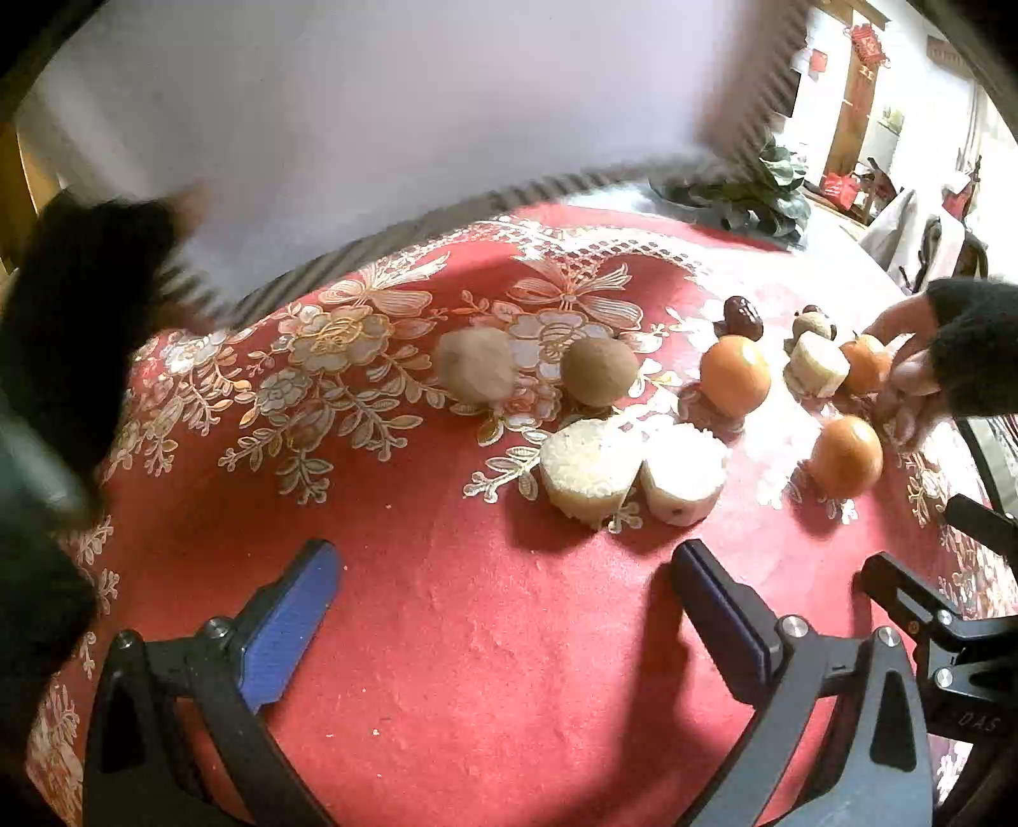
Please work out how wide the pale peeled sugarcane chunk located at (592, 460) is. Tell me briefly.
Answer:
The pale peeled sugarcane chunk located at (592, 460) measures 2.9 centimetres across.
